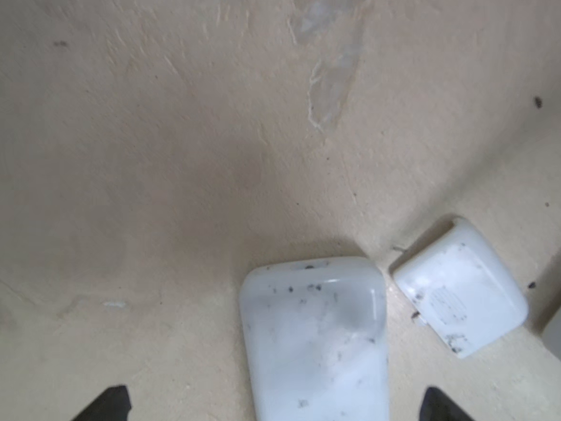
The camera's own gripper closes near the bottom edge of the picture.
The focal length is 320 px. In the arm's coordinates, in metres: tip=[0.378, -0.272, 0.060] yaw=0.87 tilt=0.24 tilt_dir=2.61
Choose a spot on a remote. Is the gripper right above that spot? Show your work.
Remote: at (315, 368)
Where the gripper would land: (272, 350)
Gap right in the picture ≈ 0.016 m
Gap up in the picture ≈ -0.007 m
Picture right, in the arm's axes = (cos(yaw), sin(yaw)) = (cos(0.87), sin(0.87)) = (0.645, 0.764)
Picture up, in the arm's axes = (-sin(yaw), cos(yaw)) = (-0.764, 0.645)
Move = gap right × picture right + gap up × picture up = 0.016 × (0.645, 0.764) + (-0.007) × (-0.764, 0.645) = (0.016, 0.008) m
Goal = tip + move = (0.378, -0.272) + (0.016, 0.008) = (0.394, -0.264) m
Length of the move = √(0.016² + 0.008²) = 0.018 m
Lined up (within 0.02 m)? 0.018 < 0.02, so yes
